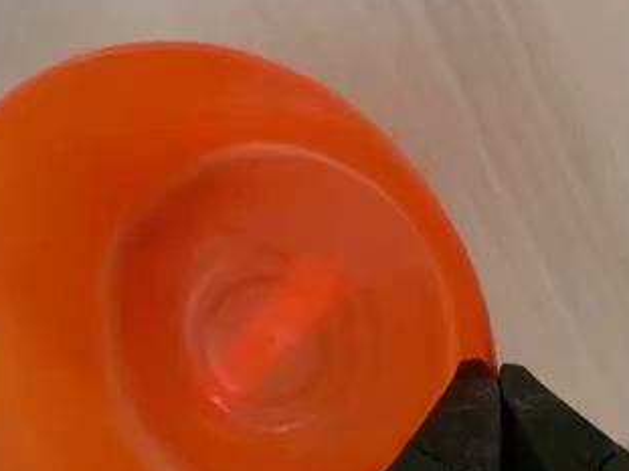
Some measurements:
**Question:** What's the camera depth reading for the spot at x=85, y=27 in cm? Leave out the unit.
**Answer:** 15.8

**Question:** What's the camera depth reading for the spot at x=241, y=411 in cm? Leave out the unit.
**Answer:** 15.3

**Question:** What's the camera depth reading for the spot at x=318, y=69 in cm? Leave out the unit.
**Answer:** 15.7

**Question:** What's the camera depth reading for the spot at x=348, y=231 in cm? Leave out the unit.
**Answer:** 14.8

**Question:** What's the camera depth reading for the spot at x=575, y=275 in cm? Leave out the unit.
**Answer:** 16.5

**Question:** What's the camera depth reading for the spot at x=401, y=124 in cm? Leave out the unit.
**Answer:** 15.8

**Question:** distance the spot at x=85, y=27 and the spot at x=162, y=229
In cm, please. Leave out the unit.
**Answer:** 4.7

**Question:** From this vantage point, how far off is the spot at x=162, y=229 in cm? Leave out the unit.
**Answer:** 15.5

